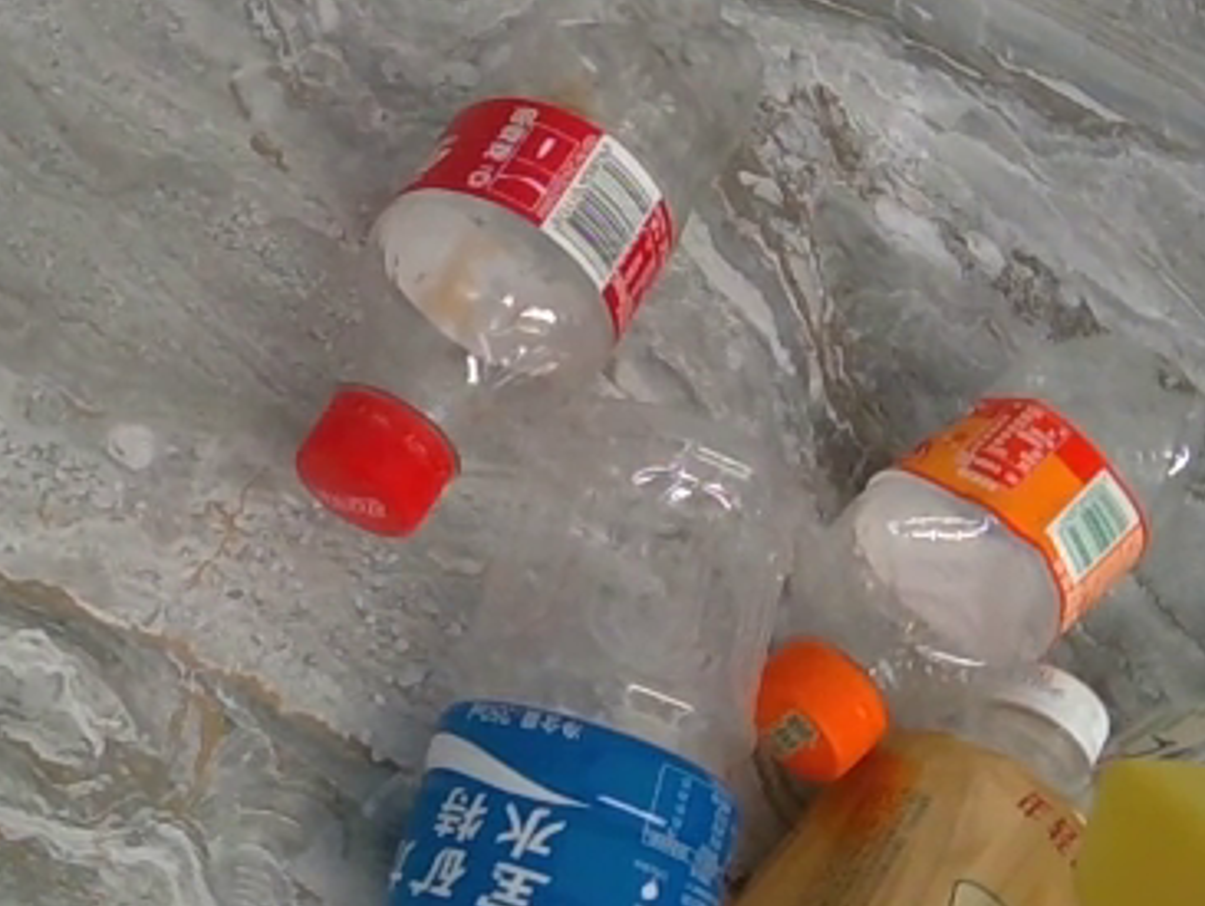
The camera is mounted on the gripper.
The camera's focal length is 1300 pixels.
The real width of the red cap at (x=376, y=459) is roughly 0.03m.
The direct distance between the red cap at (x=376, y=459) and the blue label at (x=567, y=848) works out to 0.08m.
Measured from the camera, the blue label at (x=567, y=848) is 0.24m away.
